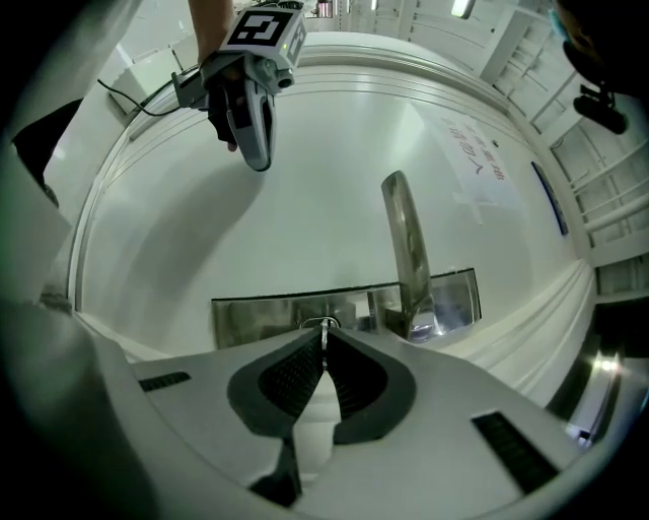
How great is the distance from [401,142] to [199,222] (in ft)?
1.136

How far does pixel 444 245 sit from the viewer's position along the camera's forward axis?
0.173m

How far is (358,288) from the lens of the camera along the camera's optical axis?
0.163 m

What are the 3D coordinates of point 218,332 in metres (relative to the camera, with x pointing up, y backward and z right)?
(-0.091, -0.150, -0.128)

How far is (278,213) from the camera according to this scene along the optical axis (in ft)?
0.611

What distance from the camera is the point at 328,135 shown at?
0.213 m

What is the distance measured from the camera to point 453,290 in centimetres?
15.3

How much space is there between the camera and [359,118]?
0.224 metres

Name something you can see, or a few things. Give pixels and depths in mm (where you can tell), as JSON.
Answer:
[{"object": "key", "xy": [325, 324]}, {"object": "lock plate", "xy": [255, 316], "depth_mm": 151}]

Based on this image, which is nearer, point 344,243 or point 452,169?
point 344,243

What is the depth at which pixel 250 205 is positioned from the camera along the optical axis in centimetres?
18.9

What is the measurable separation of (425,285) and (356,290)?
7.6cm

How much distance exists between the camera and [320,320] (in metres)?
0.148

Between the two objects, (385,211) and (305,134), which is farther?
(305,134)

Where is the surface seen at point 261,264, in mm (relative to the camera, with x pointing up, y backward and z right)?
(-10, -172, -77)

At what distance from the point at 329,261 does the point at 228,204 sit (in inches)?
6.41

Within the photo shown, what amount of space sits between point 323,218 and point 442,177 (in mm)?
207

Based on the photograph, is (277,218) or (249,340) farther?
(277,218)
